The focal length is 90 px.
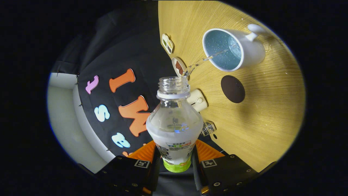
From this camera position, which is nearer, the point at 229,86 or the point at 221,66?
the point at 221,66

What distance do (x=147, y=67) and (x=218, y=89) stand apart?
625 mm

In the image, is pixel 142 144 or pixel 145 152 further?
pixel 142 144

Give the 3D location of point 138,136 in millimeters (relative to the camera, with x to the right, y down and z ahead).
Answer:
(-360, 375, 729)

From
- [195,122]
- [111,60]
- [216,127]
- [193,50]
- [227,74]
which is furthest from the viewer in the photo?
[111,60]

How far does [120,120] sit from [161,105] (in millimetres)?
825

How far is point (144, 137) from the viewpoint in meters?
0.73

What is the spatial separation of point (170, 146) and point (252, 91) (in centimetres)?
21.8

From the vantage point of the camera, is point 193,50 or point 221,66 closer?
point 221,66

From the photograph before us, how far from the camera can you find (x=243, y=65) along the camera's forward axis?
3.97 inches

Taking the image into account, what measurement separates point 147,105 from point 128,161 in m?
0.67

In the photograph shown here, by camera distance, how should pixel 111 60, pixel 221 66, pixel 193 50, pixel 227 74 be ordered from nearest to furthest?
pixel 221 66
pixel 227 74
pixel 193 50
pixel 111 60

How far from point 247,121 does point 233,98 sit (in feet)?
0.33

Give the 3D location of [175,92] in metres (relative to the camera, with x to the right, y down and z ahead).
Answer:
(-0.001, -0.008, 0.078)

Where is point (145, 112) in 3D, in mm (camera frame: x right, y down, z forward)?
(-254, 106, 714)

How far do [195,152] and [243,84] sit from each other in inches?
8.18

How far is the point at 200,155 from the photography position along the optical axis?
0.288ft

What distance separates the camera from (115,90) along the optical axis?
2.246 ft

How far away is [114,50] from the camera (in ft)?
2.10

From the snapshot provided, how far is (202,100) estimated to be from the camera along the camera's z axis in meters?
0.43

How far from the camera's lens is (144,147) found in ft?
0.35

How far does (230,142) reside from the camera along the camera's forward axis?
0.36 m

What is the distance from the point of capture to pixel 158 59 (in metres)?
0.69
